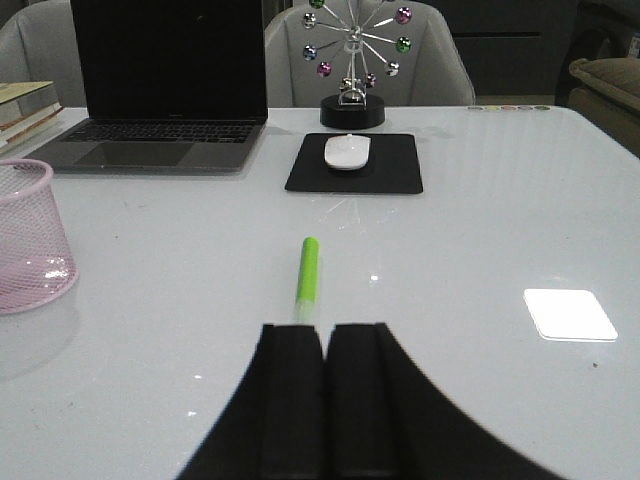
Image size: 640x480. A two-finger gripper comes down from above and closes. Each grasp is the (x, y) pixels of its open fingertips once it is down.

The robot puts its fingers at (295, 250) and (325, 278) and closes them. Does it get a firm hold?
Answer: No

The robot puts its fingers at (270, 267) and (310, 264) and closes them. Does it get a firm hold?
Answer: No

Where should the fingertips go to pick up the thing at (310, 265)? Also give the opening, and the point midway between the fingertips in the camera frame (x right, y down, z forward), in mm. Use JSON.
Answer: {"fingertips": [[287, 274], [329, 274]], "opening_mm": 36, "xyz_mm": [-7, 40, 428]}

